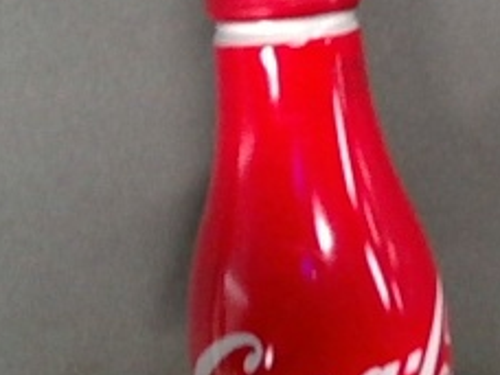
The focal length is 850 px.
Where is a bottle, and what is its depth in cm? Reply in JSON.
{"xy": [321, 330], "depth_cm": 14.6}
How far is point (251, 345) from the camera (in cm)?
14.8
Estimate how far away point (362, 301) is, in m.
0.15
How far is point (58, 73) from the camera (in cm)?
17.5
